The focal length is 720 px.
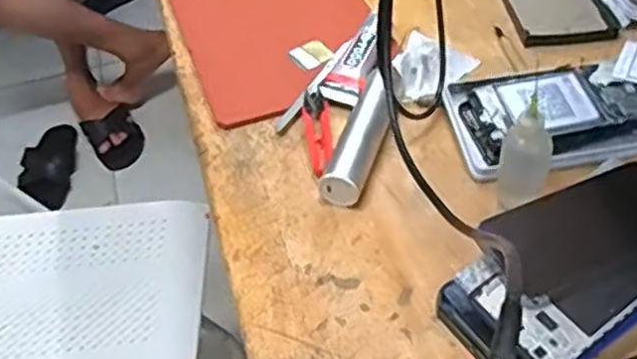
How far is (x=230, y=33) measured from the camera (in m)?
0.733

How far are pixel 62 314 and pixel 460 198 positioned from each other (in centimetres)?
52.5

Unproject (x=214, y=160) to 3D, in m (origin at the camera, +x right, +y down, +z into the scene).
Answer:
(-0.089, -0.018, 0.620)

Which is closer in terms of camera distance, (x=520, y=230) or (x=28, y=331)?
(x=520, y=230)

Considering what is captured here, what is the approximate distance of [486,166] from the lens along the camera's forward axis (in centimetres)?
58.1

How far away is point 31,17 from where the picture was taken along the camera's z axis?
1398mm

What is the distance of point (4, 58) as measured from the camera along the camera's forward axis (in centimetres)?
186.2

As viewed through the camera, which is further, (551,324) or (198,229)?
(198,229)

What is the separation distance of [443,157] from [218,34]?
277 millimetres

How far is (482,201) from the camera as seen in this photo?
57.9cm

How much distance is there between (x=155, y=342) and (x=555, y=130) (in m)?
0.500

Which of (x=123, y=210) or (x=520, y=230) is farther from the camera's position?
(x=123, y=210)

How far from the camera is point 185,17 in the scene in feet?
2.502

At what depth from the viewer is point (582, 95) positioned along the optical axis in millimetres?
614

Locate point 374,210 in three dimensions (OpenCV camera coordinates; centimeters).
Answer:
(4.5, 2.3, 57.2)

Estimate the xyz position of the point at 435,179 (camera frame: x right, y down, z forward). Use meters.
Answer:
(0.098, -0.001, 0.599)

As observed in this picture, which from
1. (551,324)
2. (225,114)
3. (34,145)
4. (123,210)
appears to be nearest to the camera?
(551,324)

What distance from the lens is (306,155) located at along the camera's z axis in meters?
0.618

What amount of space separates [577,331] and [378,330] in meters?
0.129

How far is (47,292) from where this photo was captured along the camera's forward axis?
892mm

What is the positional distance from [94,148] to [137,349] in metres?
0.836

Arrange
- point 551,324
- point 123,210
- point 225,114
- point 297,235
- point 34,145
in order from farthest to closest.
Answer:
point 34,145
point 123,210
point 225,114
point 297,235
point 551,324

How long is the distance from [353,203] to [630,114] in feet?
0.827
